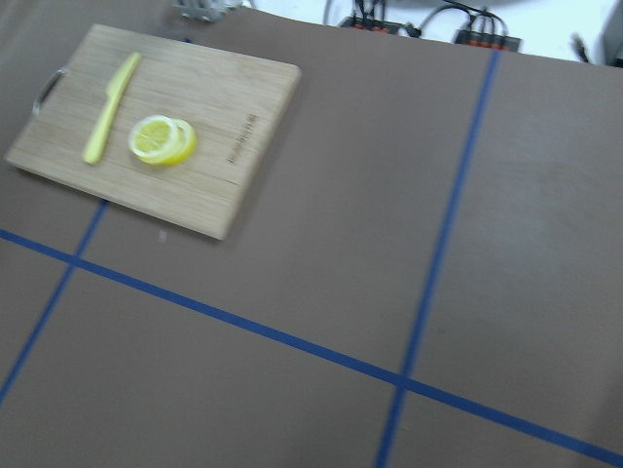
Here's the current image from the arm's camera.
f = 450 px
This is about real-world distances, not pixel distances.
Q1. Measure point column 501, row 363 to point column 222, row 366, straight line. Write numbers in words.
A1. twenty-seven centimetres

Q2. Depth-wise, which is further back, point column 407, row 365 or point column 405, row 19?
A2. point column 405, row 19

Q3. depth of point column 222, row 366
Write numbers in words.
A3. forty-five centimetres

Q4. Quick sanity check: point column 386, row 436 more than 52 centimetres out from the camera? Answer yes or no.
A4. no

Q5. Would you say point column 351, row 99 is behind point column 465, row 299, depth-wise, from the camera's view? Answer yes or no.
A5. yes

